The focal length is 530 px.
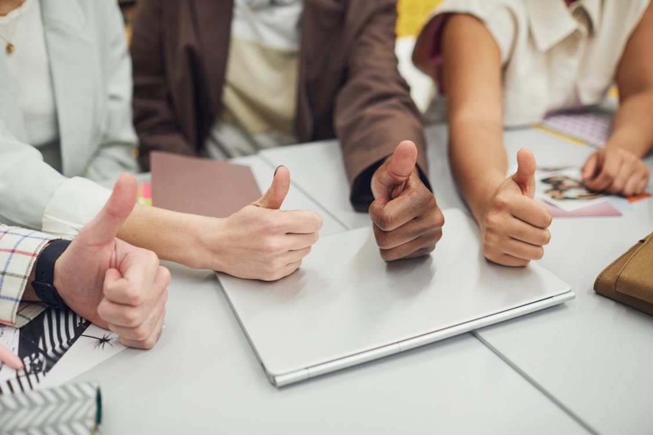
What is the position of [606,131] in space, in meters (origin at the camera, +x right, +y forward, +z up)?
(0.61, 1.16, 0.19)

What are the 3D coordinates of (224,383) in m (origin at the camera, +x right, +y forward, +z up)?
(-0.10, 0.50, -0.16)

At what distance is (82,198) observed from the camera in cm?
66

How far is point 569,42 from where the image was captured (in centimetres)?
116

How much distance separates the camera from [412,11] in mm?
2711

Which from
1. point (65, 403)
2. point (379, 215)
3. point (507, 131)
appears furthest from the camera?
point (507, 131)

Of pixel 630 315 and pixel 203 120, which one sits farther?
pixel 203 120

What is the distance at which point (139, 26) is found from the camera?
1.21 meters

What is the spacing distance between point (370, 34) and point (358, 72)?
11 cm

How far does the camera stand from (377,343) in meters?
0.52

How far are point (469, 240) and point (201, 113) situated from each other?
0.81 meters

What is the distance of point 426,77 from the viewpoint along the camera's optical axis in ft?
5.27

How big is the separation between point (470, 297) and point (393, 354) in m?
0.12

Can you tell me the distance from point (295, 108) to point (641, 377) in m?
0.95

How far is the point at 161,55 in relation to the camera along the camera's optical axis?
1241 millimetres

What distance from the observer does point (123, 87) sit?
107cm

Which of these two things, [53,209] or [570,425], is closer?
[570,425]

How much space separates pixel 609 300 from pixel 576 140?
0.59m

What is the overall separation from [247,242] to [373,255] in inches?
6.4

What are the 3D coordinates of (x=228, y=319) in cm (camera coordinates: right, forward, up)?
(-11, 59, -11)

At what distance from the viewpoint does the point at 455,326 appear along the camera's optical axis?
21.8 inches

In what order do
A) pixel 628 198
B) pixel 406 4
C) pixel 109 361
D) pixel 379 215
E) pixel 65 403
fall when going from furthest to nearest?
pixel 406 4 → pixel 628 198 → pixel 379 215 → pixel 109 361 → pixel 65 403
